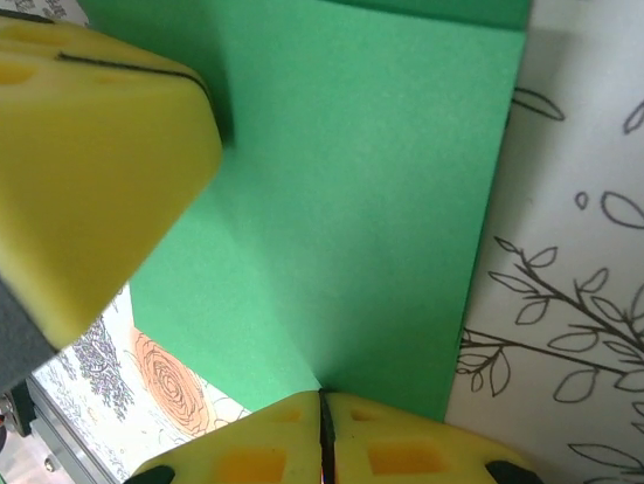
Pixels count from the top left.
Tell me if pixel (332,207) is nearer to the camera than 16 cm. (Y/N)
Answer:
Y.
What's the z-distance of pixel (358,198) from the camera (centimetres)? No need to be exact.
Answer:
~7 cm.
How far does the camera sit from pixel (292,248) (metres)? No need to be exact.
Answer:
~0.08 m.
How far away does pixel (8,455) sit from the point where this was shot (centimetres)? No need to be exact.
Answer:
~45 cm.
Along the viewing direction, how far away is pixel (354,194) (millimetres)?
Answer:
~68 mm.
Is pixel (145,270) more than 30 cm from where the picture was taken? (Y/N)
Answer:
N.
